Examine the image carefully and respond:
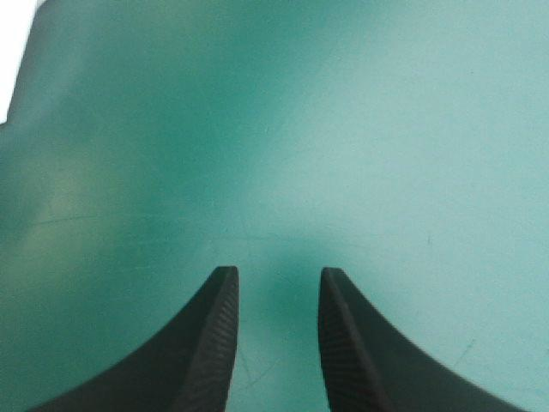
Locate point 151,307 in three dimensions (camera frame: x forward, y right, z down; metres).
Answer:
(0.226, -0.065, 0.064)

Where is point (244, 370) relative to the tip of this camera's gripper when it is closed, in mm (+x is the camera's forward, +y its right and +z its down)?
(94, -16, 61)

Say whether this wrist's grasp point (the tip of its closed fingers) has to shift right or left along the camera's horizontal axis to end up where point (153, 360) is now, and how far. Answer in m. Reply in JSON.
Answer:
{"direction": "left", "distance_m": 0.022}

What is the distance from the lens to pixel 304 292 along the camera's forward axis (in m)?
0.220

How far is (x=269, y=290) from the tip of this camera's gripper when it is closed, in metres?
0.103

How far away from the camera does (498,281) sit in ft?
0.710

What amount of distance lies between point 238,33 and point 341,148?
92 mm

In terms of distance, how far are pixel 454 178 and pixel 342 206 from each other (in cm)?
6.1

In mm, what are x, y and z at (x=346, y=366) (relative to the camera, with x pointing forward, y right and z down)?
(86, 15, 36)

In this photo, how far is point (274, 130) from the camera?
0.236 m

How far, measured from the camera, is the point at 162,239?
9.06 inches

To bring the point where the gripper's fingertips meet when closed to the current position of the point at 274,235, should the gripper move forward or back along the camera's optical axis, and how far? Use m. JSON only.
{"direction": "forward", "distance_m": 0.101}

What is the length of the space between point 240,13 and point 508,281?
8.15 inches

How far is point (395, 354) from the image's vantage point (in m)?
0.077

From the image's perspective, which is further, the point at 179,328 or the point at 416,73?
the point at 416,73

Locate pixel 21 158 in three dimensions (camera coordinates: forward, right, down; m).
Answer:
(0.244, -0.144, -0.016)

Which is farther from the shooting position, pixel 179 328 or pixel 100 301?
pixel 100 301

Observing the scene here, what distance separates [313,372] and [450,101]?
161 millimetres

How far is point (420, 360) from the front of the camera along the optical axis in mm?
75

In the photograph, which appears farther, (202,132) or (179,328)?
(202,132)

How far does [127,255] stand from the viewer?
0.230 metres

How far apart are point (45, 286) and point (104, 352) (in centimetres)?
4.8

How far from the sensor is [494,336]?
212mm

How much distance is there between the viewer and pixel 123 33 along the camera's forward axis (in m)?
0.254

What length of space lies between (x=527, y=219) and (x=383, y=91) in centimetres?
10.0
